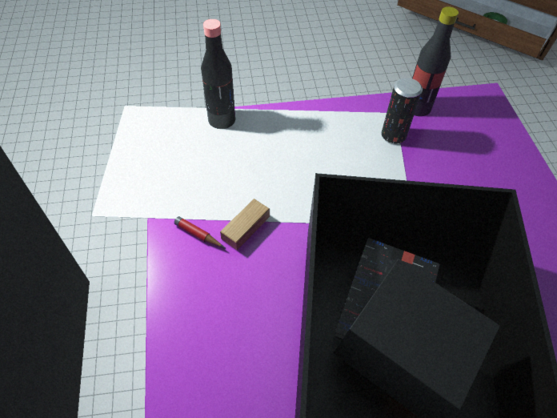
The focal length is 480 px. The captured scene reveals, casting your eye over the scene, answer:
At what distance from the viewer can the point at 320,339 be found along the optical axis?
76.3cm

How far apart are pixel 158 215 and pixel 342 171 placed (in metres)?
0.368

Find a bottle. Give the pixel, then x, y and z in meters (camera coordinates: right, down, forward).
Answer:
[217, 78], at (-0.117, -0.248, 0.921)

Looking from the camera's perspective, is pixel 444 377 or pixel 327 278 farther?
pixel 327 278

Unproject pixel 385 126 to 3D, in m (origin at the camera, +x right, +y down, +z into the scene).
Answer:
(0.218, -0.169, 0.993)

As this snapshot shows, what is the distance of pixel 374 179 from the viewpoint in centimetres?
73.9

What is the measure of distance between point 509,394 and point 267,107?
71.3cm

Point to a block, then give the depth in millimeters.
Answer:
(245, 223), 856 millimeters

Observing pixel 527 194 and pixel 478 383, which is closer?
pixel 478 383

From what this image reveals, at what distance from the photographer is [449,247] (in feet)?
2.845

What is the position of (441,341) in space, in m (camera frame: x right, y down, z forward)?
(0.201, 0.163, 0.599)

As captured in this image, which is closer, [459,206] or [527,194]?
[459,206]

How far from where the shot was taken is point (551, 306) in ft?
2.654

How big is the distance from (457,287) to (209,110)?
58.5 cm

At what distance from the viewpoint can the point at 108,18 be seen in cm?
250.9

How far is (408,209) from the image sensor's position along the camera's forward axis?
787 mm

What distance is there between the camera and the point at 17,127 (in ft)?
6.691

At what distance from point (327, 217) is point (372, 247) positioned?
9.6 centimetres

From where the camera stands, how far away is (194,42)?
239.8 cm

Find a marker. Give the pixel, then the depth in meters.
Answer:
(196,231), 0.859 meters
